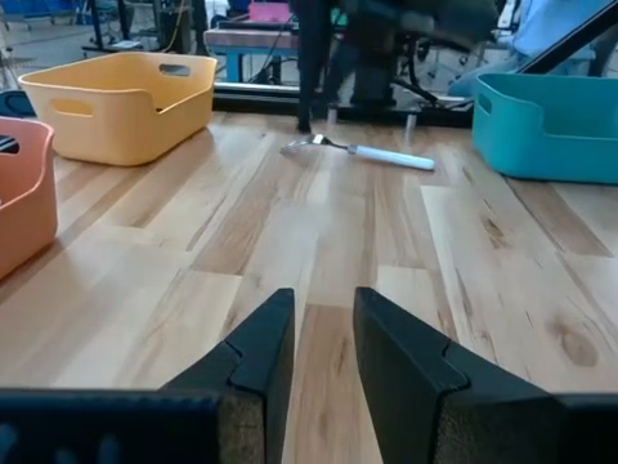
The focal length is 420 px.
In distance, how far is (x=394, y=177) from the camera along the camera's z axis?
1.394 ft

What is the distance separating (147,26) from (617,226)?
617.7 centimetres

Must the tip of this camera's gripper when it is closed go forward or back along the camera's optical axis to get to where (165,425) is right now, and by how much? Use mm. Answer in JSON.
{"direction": "back", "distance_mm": 76}

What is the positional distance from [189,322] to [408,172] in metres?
0.291

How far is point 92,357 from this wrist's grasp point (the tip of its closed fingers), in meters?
0.159

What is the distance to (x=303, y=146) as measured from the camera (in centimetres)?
49.3

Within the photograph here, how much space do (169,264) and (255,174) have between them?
16.3 cm

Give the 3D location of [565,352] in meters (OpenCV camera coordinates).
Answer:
(0.140, 0.066, 0.231)

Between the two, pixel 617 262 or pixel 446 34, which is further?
pixel 617 262

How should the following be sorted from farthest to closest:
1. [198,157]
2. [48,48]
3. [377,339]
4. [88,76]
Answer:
[48,48], [88,76], [198,157], [377,339]

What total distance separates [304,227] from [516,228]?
0.174 m

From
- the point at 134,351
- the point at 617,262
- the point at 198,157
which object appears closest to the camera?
the point at 134,351

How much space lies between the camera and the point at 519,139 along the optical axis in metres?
0.408

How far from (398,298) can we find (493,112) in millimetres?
261

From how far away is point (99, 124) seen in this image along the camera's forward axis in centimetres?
38.5

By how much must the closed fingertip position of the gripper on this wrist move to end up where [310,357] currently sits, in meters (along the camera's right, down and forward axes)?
(-0.005, 0.046, 0.108)

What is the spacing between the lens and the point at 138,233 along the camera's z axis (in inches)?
12.25

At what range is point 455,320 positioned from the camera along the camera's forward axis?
249mm

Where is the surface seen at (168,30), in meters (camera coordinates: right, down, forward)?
(-1.785, -2.546, 5.183)

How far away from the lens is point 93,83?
1.599 ft

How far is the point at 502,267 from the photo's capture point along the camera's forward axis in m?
0.298

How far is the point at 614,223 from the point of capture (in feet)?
1.183

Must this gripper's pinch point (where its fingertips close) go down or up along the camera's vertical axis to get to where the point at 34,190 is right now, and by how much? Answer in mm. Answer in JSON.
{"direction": "up", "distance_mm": 46}

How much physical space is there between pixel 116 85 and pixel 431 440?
0.577m

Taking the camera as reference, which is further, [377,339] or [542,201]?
[542,201]

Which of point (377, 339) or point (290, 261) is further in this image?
point (290, 261)

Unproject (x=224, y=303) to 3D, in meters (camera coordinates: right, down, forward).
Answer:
(-0.051, 0.043, 0.250)
